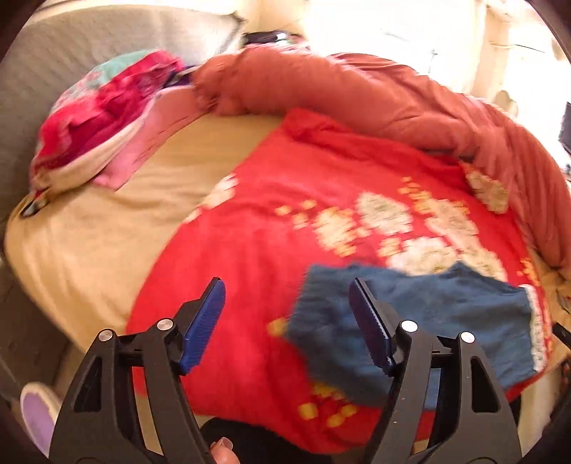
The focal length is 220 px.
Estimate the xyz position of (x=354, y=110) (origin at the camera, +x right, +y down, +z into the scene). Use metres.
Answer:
(0.194, -0.329, 0.531)

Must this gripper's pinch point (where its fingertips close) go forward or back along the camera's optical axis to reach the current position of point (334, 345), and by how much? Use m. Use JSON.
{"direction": "forward", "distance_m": 0.026}

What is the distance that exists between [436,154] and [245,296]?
66.8 cm

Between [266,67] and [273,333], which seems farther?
[266,67]

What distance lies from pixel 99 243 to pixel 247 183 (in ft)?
0.897

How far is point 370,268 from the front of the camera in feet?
0.800

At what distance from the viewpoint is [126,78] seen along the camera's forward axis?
1.239ft

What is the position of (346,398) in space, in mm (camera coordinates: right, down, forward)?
(57, 159, 154)

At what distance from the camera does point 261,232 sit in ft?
0.990

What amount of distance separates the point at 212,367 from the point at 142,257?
177 mm

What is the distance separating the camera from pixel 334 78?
503mm

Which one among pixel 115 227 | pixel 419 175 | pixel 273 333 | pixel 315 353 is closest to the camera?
pixel 315 353

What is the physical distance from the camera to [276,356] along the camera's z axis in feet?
0.608

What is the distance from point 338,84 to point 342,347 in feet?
2.025

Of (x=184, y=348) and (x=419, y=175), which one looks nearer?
(x=184, y=348)

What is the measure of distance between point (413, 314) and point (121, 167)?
60.5 cm

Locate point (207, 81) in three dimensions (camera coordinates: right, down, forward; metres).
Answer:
(-0.272, -0.515, 0.617)

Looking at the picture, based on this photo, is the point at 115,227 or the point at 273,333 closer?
the point at 273,333

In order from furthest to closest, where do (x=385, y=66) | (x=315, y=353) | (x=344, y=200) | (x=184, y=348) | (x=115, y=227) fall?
1. (x=385, y=66)
2. (x=344, y=200)
3. (x=115, y=227)
4. (x=315, y=353)
5. (x=184, y=348)

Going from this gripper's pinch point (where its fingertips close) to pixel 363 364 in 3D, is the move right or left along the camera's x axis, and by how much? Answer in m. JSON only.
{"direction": "right", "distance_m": 0.066}

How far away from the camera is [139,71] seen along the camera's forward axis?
0.415 meters

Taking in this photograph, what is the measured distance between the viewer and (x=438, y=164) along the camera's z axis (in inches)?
19.90

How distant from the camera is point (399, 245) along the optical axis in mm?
322

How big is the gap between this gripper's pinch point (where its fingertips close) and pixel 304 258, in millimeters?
153

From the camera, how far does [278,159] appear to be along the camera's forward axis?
0.439m

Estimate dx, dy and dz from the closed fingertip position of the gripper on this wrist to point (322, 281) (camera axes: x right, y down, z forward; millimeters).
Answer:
(35, 15, 70)

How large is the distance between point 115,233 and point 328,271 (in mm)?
320
